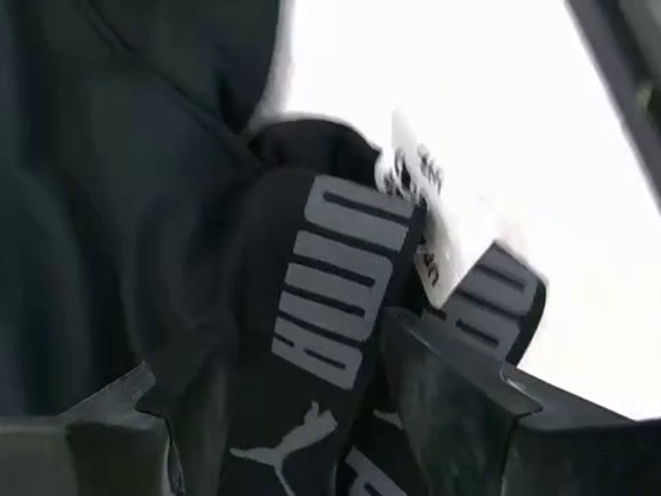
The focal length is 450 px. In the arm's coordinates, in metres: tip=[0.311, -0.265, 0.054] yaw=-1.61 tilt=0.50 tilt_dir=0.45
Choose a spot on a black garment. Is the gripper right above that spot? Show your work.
Black garment: at (40, 166)
Spot straight below the gripper: (316, 326)
Gap right in the image ~ -0.124 m
Gap up in the image ~ 0.063 m
Image right, in the arm's axes = (cos(yaw), sin(yaw)) = (cos(-1.61), sin(-1.61)) = (-0.039, -0.999)
Image up, in the arm's axes = (-sin(yaw), cos(yaw)) = (0.999, -0.039)
Move = gap right * image right + gap up * image up = -0.124 * (-0.039, -0.999) + 0.063 * (0.999, -0.039) = (0.068, 0.121) m
Target = tip + move = (0.311, -0.265) + (0.068, 0.121) = (0.379, -0.144) m
Length of the move = sqrt(0.068**2 + 0.121**2) = 0.139 m
Lined up (within 0.02 m)? 0.139 >= 0.02, so no
